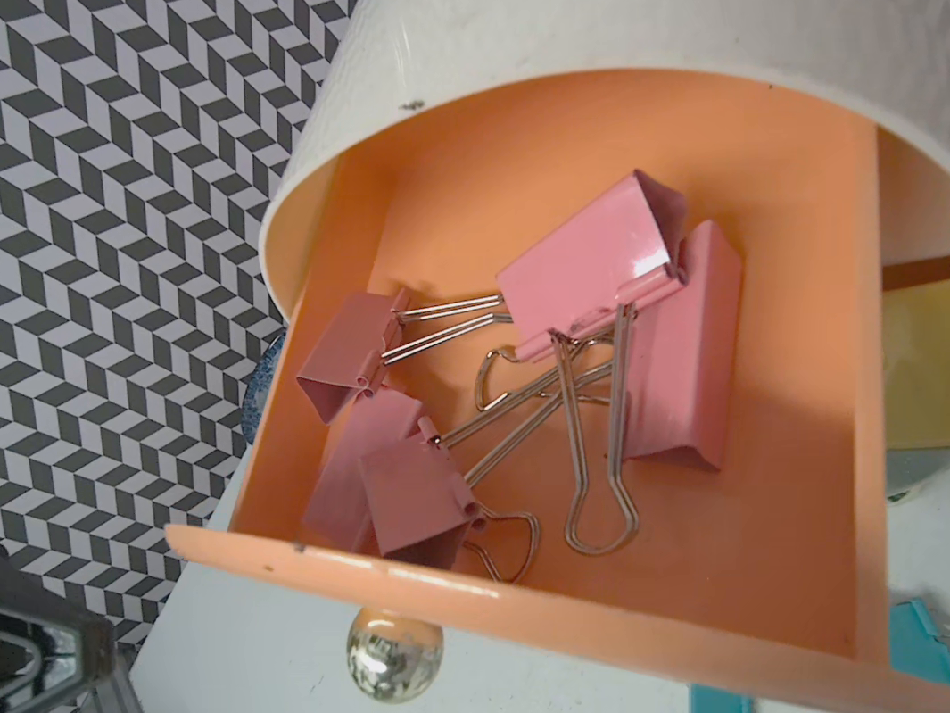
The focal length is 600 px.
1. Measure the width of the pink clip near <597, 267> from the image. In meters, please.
approximately 0.026m
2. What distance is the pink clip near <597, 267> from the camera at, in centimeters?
approximately 15.0cm
